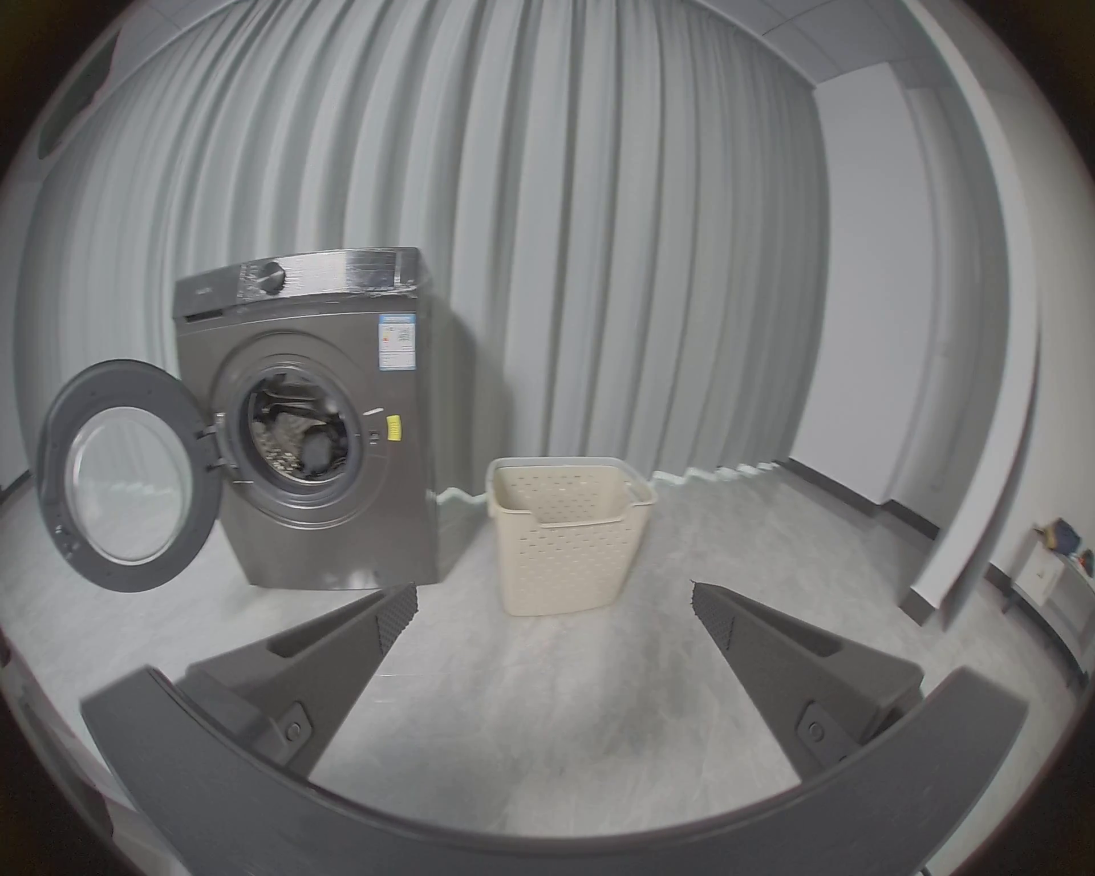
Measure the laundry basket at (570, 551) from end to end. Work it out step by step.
True size ≈ 42.3 cm
Edges: (569, 458), (572, 611)
Size in the image = √((572 − 569)² + (611 − 458)²) = 153 px
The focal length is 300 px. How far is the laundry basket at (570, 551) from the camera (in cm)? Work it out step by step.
Depth = focal length × true size ÷ size in the image = 300 × 42.3 ÷ 153 = 82.9 cm
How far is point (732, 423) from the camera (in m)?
1.468
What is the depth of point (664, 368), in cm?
125.3
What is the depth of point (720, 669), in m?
0.545
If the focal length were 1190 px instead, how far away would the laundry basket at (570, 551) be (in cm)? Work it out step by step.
Depth = focal length × true size ÷ size in the image = 1190 × 42.3 ÷ 153 = 329.0 cm
